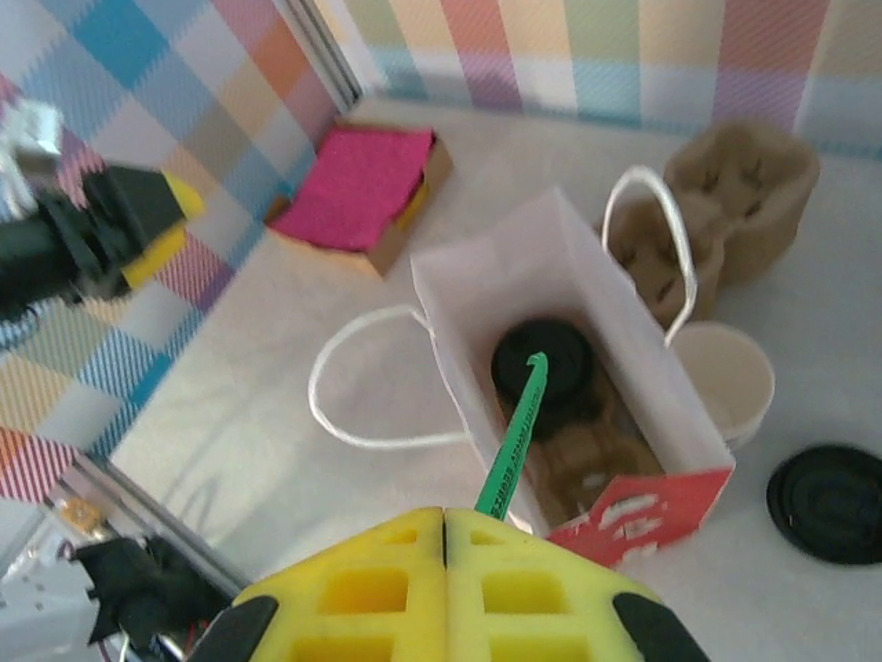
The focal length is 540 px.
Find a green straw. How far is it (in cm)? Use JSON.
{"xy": [500, 483], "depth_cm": 14.0}
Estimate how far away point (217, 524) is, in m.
0.648
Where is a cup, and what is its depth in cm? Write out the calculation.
Location: (726, 366)
Edges: (702, 322), (760, 426)
Size in the image = √((760 - 702)² + (426 - 322)²) = 119 px
Physical size ≈ 8.4 cm
Distance = focal length · physical size / size in the image = 540 · 8.4 / 119 = 38.1 cm
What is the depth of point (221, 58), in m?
0.770
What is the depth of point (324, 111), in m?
0.959
